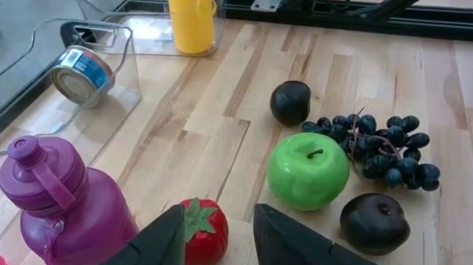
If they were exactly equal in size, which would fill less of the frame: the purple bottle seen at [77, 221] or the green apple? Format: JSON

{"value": "the green apple"}

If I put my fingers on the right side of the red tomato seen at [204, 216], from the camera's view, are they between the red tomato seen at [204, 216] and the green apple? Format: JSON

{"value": "yes"}

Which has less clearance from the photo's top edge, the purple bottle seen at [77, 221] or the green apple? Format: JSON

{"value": "the green apple"}

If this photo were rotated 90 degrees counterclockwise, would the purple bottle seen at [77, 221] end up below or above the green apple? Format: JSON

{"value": "below"}

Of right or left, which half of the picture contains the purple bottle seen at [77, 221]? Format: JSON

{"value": "left"}

